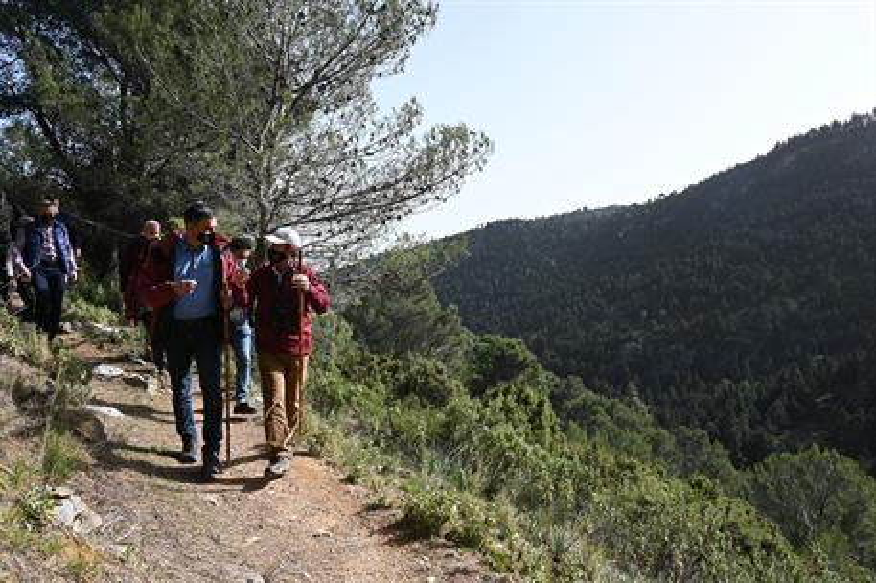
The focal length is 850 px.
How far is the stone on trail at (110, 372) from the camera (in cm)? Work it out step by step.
Edges: (92, 370), (124, 373)
Physical size ~ 32.8 cm
Size in the image = sqrt((124 - 92)**2 + (373 - 370)**2) = 32 px
Distance from the camera = focal length * physical size / size in the image = 850 * 32.8 / 32 = 871.2 cm
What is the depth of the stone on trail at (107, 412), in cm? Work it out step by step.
Edges: (85, 407), (123, 414)
Physical size ~ 31.6 cm
Size in the image = sqrt((123 - 85)**2 + (414 - 407)**2) = 39 px
Distance from the camera = focal length * physical size / size in the image = 850 * 31.6 / 39 = 688.7 cm
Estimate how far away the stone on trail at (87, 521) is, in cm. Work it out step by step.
Edges: (75, 521), (102, 521)
Physical size ~ 14.2 cm
Size in the image = 102 - 75 = 27 px
Distance from the camera = focal length * physical size / size in the image = 850 * 14.2 / 27 = 447.0 cm
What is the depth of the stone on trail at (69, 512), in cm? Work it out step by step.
Edges: (52, 509), (85, 509)
Physical size ~ 16.2 cm
Size in the image = 85 - 52 = 33 px
Distance from the camera = focal length * physical size / size in the image = 850 * 16.2 / 33 = 417.3 cm
